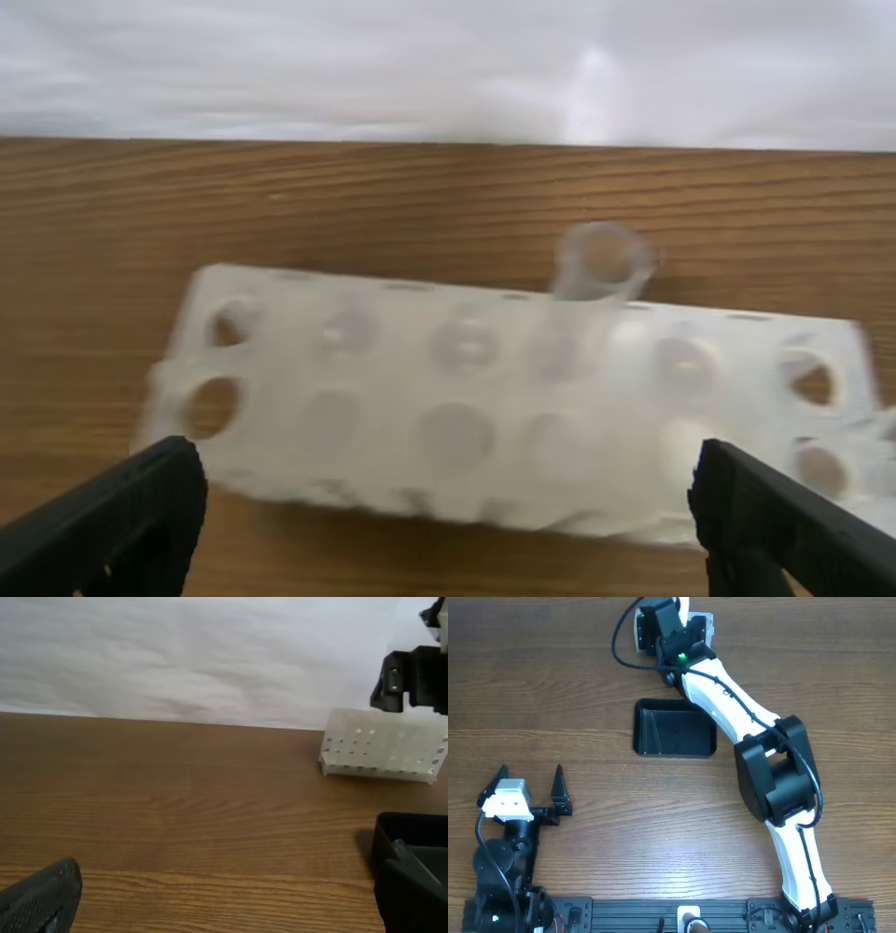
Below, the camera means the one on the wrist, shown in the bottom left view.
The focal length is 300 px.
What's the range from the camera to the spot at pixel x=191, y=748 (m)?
0.532m
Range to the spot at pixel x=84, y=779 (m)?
0.437m
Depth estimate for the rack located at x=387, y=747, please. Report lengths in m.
0.455m
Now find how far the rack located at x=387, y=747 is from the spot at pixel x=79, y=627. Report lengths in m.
0.564m
